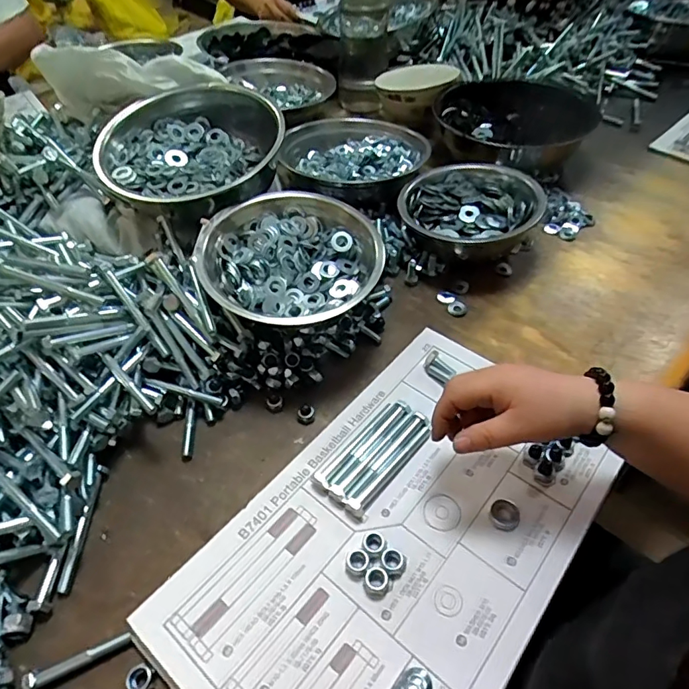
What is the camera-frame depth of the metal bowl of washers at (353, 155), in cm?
73.6
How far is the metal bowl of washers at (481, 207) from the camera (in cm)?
64.7
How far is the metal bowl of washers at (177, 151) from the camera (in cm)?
60.1
